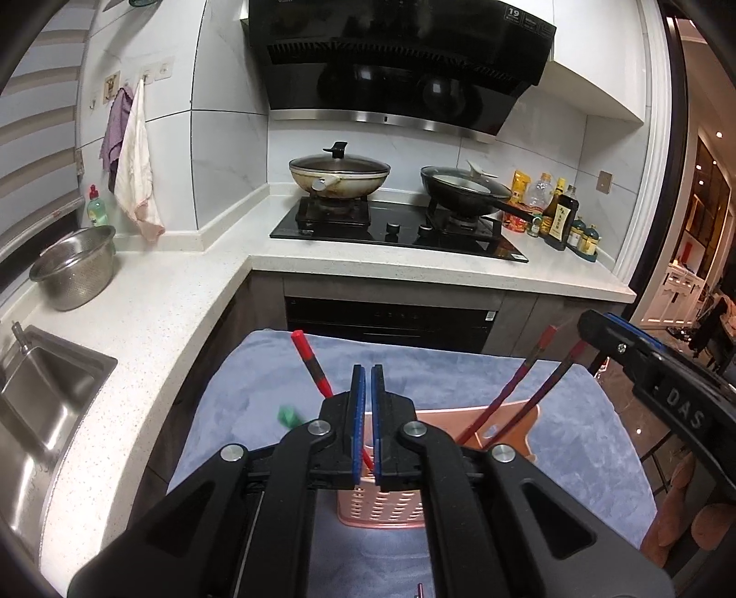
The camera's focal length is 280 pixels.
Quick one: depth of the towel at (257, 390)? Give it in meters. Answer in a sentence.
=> The towel at (257, 390) has a depth from the camera of 0.379m.
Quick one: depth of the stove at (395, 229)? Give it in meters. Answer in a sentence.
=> The stove at (395, 229) has a depth from the camera of 0.765m.
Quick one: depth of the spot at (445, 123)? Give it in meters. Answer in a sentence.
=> The spot at (445, 123) has a depth from the camera of 0.896m.
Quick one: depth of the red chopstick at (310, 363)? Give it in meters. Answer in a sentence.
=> The red chopstick at (310, 363) has a depth from the camera of 0.182m.
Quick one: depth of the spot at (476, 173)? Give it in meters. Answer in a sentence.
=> The spot at (476, 173) has a depth from the camera of 0.795m.
